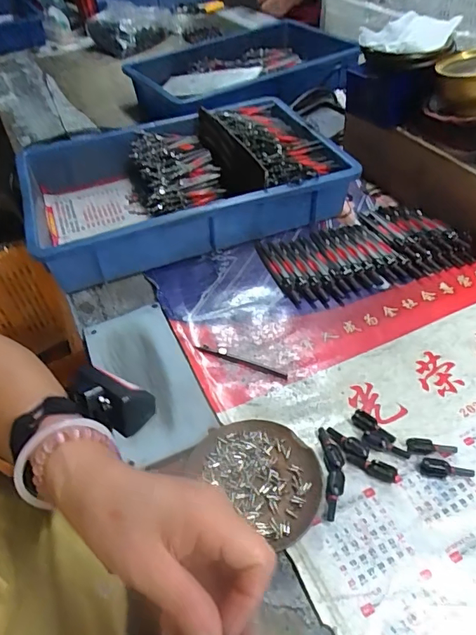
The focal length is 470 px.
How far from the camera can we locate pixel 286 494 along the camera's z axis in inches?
15.63

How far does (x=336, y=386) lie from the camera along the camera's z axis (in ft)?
1.570

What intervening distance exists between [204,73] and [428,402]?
0.885 m

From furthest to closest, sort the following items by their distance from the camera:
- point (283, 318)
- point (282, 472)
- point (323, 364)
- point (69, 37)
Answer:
point (69, 37), point (283, 318), point (323, 364), point (282, 472)

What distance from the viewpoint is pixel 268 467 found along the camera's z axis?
416 mm

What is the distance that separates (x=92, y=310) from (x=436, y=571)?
448 mm

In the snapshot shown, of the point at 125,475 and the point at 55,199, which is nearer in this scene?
the point at 125,475

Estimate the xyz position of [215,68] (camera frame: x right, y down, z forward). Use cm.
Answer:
(-5.0, -55.6, 105.6)

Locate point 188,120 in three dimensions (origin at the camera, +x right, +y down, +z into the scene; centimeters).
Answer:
(-8.4, -33.2, 79.8)

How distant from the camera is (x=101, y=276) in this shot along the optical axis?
0.598 metres

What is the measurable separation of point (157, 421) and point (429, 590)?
10.47 inches

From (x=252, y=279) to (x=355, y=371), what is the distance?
189 mm

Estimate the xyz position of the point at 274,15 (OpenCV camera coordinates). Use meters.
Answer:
(0.106, -0.873, 1.368)

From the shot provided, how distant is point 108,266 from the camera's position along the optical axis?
0.589 metres

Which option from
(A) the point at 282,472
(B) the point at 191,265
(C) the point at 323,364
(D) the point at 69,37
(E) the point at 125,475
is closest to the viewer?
(E) the point at 125,475

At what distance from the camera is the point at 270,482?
407mm

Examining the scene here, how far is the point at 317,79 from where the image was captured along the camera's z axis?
91.3 cm

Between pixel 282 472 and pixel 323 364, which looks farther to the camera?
pixel 323 364

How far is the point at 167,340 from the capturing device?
20.97 inches

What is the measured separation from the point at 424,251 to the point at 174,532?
1.581 ft

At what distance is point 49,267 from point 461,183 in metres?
0.514

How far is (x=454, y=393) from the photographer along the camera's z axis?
46.7cm

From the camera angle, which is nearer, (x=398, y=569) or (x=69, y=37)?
(x=398, y=569)
